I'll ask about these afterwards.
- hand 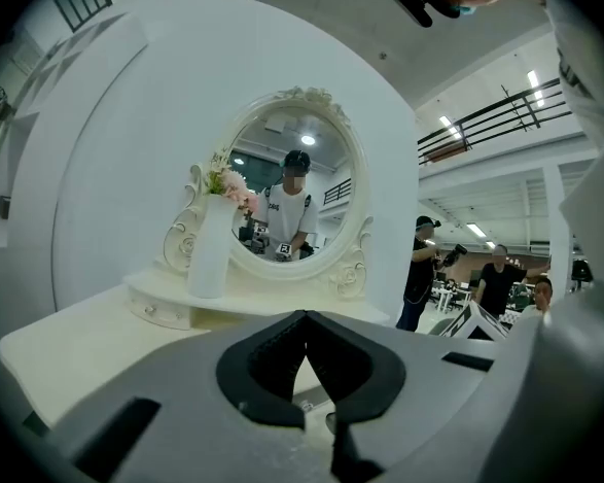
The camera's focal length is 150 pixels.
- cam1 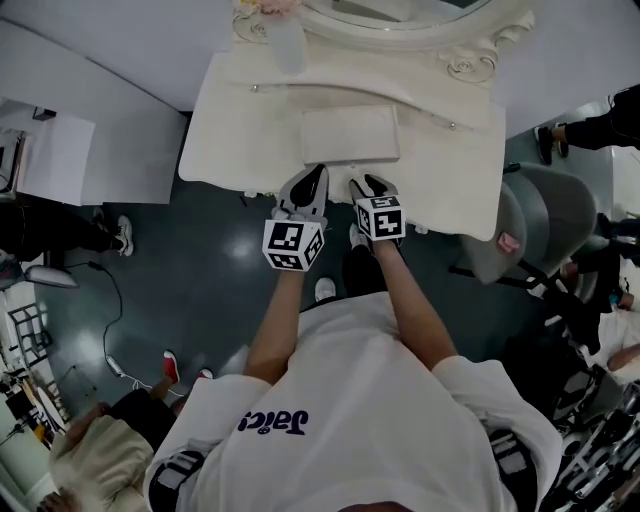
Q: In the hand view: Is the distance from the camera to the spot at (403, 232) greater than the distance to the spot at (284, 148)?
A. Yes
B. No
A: A. Yes
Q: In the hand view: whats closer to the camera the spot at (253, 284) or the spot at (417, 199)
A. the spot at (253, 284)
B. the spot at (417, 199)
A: A. the spot at (253, 284)
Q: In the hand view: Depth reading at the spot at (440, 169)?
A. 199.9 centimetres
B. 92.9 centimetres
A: A. 199.9 centimetres
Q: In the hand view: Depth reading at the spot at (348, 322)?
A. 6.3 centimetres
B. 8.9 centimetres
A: B. 8.9 centimetres
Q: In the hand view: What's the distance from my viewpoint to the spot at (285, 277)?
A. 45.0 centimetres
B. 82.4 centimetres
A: A. 45.0 centimetres
